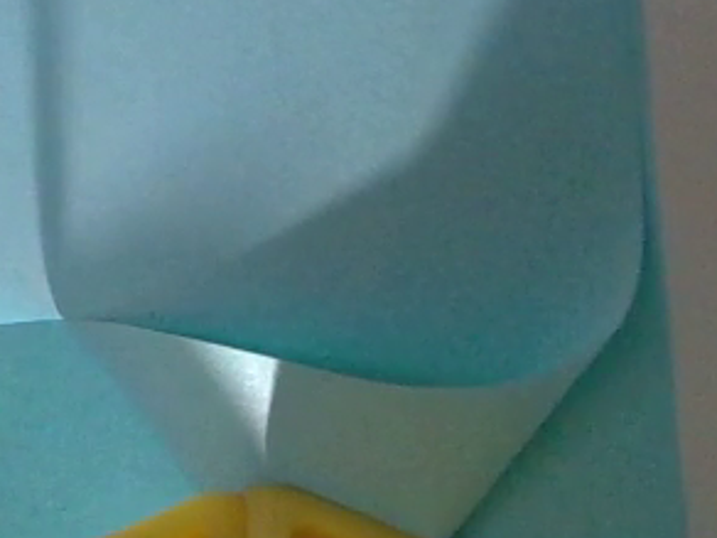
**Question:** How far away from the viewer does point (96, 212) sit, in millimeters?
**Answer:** About 100mm.

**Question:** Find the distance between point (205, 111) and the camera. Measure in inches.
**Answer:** Looks like 3.4in.

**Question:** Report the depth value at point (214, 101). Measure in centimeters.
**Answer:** Roughly 8.4cm from the viewpoint.

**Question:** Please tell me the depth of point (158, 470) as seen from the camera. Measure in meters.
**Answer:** 0.105m from the camera.

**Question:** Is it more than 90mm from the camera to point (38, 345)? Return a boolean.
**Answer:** true

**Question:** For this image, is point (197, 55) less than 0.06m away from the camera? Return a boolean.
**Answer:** false

